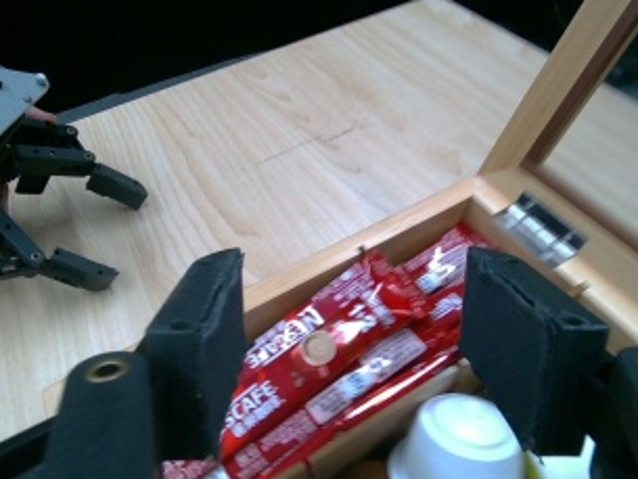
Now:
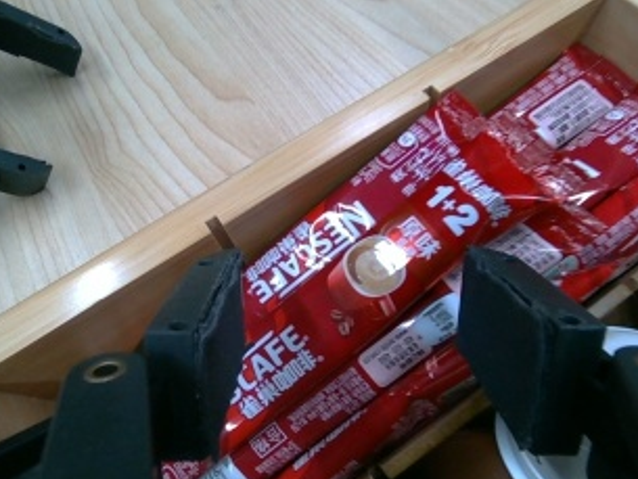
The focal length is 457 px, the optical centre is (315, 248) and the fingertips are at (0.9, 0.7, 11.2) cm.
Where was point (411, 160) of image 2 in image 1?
[347, 287]
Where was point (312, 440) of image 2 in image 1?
[275, 457]
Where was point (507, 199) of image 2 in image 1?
[393, 313]
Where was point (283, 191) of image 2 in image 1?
[271, 301]
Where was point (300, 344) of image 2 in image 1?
[272, 391]
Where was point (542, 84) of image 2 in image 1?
[437, 246]
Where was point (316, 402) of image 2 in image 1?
[279, 431]
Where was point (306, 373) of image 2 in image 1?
[275, 410]
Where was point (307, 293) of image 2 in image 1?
[279, 362]
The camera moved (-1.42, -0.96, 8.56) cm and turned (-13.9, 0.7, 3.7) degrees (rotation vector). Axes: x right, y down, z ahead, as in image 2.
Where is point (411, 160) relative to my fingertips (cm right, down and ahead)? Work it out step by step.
Same point in image 1: (347, 287)
Lens distortion: small
Corrected for the turn = (347, 287) rotated by (13.9, -0.7, -3.7) degrees = (340, 174)
Disparity in x = 340 - 411 = -71 px
Pixels from centre = 340 - 315 = 25 px
Depth = (focal length × move right - pixels from centre × move ahead) / disparity = (457 × (-1.42) - 25 × 8.56) / (-71) = (-648.94 - 214) / (-71) = -862.94 / (-71) = 12.2 cm
Right of the camera = (x - centre x) × depth / focal length = (411 - 315) × 12.2 / 457 = 2.6 cm
Down from the camera = (y - centre y) × depth / focal length = (160 - 248) × 12.2 / 457 = -2.3 cm
Offset = (right, down, depth) - fingertips = (2.6, -2.3, 12.2) - (0.9, 0.7, 11.2) = (1.7, -3.0, 1.0) cm
Between the fingers? no
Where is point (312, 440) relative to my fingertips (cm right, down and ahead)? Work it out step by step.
Same point in image 1: (275, 457)
Lens distortion: small
Corrected for the turn = (275, 457) rotated by (13.9, -0.7, -3.7) degrees = (282, 336)
Disparity in y = 336 - 440 = -104 px
Pixels from centre = 336 - 248 = 88 px
Depth = (focal length × move down - pixels from centre × move ahead) / disparity = (457 × (-0.96) - 88 × 8.56) / (-104) = (-438.72 - 753.28) / (-104) = -1192 / (-104) = 11.5 cm
Right of the camera = (x - centre x) × depth / focal length = (312 - 315) × 11.5 / 457 = -0.1 cm
Down from the camera = (y - centre y) × depth / focal length = (440 - 248) × 11.5 / 457 = 4.8 cm
Offset = (right, down, depth) - fingertips = (-0.1, 4.8, 11.5) - (0.9, 0.7, 11.2) = (-1.0, 4.1, 0.3) cm
Between the fingers? no
